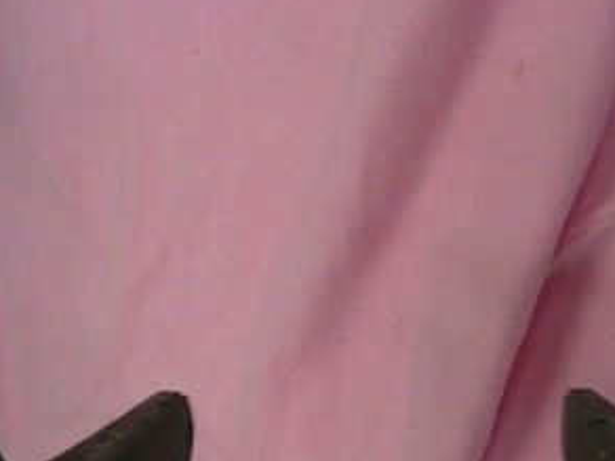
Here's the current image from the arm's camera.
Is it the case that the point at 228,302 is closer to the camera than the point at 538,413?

nope

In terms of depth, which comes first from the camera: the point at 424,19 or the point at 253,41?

the point at 424,19

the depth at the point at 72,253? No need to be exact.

41cm

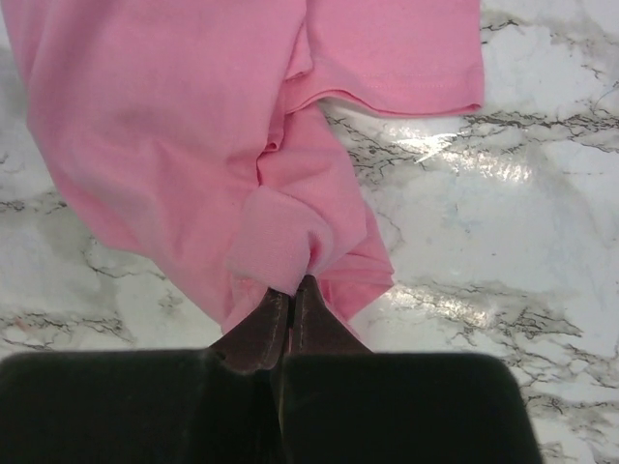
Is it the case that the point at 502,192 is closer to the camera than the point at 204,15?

nope

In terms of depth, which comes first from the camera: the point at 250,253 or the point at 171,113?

the point at 250,253

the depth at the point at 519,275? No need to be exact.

22cm

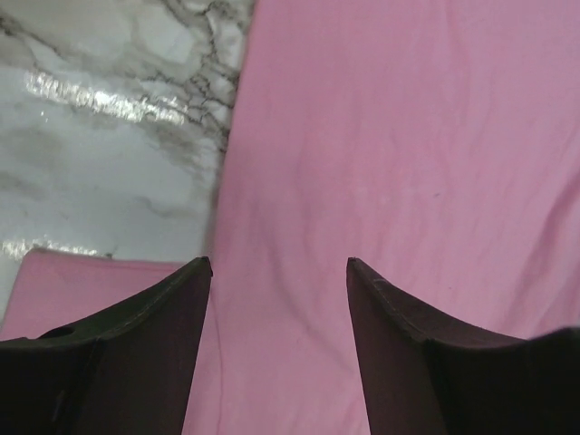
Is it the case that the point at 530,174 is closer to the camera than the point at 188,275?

nope

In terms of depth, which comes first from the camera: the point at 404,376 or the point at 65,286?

the point at 404,376

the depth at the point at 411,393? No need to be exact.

7cm

